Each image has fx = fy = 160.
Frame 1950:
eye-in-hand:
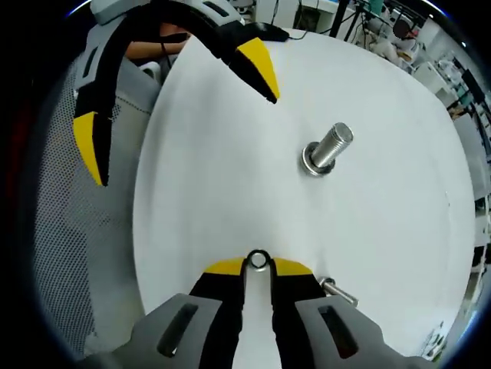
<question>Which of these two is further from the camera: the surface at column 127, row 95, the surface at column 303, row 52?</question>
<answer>the surface at column 303, row 52</answer>
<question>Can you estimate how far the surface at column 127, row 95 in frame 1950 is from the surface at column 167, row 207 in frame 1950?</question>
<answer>185 millimetres</answer>
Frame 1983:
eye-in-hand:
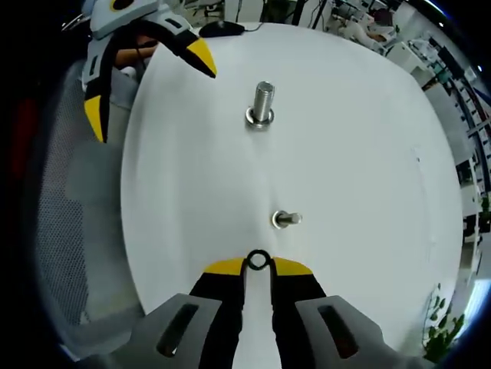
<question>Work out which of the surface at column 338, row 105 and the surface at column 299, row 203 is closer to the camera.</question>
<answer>the surface at column 299, row 203</answer>
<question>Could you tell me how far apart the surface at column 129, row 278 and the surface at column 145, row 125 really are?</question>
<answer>229 millimetres</answer>
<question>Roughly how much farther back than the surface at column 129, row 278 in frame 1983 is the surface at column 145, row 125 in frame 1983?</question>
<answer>39 millimetres</answer>
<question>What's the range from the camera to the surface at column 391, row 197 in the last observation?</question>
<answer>200 millimetres</answer>
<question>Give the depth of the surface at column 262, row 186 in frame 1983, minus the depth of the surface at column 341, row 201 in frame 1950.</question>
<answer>33 millimetres</answer>
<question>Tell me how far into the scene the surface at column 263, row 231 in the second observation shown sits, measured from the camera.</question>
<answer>178 millimetres</answer>
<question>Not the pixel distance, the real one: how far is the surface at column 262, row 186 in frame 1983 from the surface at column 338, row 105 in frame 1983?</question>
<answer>199 millimetres</answer>
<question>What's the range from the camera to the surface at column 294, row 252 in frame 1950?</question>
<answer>143 millimetres</answer>
